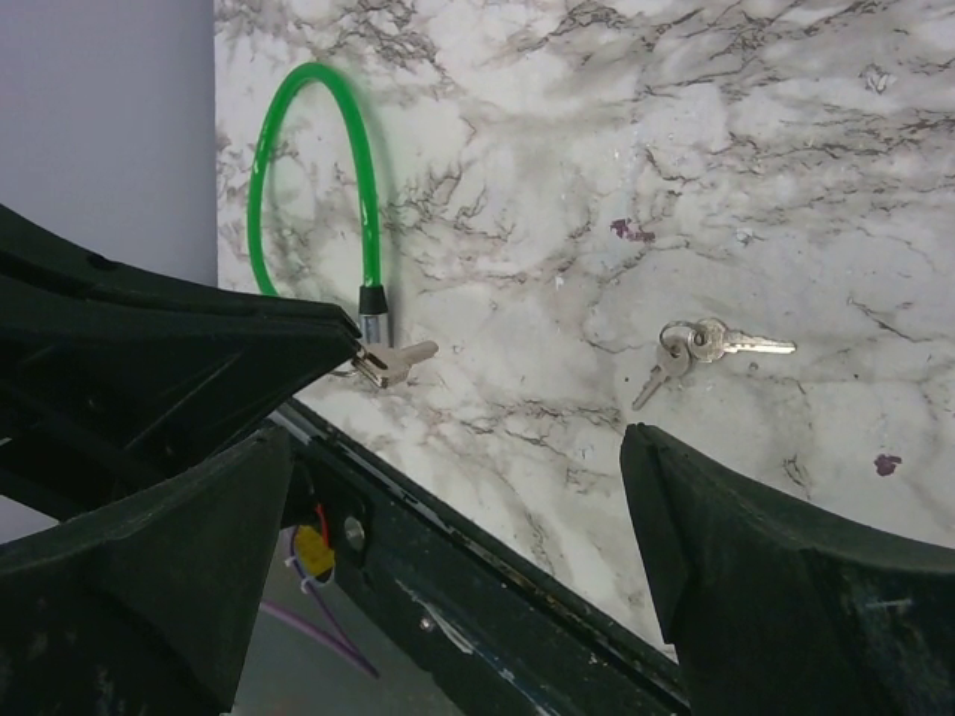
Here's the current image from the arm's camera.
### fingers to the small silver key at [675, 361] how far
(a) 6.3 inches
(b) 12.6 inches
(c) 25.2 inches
a

